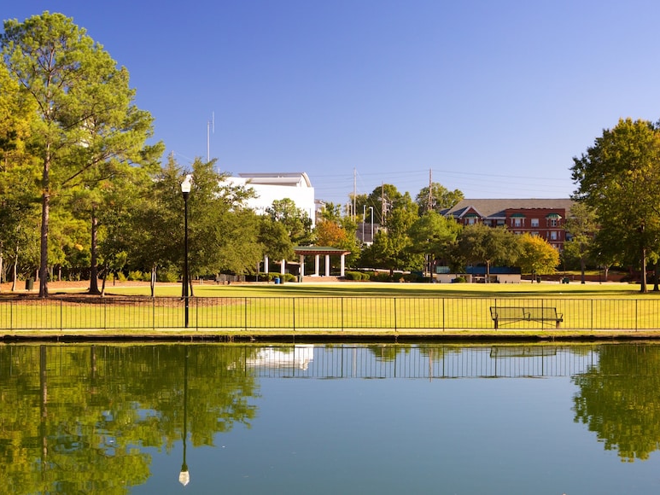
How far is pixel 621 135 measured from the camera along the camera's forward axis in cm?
6960

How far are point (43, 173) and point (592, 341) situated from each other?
30.2 m

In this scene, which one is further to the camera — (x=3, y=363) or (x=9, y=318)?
(x=9, y=318)

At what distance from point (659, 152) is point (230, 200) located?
1397 inches

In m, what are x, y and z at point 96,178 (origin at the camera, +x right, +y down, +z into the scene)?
(-13.59, -3.99, 43.70)

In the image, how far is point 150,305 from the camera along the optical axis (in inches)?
1549

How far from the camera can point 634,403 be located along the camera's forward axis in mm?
15207

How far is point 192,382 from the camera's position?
17.0m

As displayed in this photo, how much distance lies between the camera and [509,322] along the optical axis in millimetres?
32320

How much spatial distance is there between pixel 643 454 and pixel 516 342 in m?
14.6

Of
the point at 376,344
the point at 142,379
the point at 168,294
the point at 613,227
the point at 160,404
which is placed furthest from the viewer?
the point at 613,227

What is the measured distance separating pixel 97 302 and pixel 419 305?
1701cm

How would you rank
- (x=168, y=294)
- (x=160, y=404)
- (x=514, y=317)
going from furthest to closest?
(x=168, y=294)
(x=514, y=317)
(x=160, y=404)

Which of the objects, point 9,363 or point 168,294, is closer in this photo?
point 9,363

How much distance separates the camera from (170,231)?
141 feet

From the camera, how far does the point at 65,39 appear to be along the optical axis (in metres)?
42.4

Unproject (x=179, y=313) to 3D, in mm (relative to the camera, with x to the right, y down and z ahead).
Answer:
(-6953, 3061, 34931)

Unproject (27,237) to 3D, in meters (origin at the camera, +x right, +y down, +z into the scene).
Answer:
(-21.28, -0.69, 52.81)

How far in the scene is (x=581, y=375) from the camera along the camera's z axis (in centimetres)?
1867

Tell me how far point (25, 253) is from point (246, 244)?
2087cm

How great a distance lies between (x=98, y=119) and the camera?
43087 mm

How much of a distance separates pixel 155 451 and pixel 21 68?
35589 millimetres

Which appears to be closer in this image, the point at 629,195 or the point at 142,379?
the point at 142,379
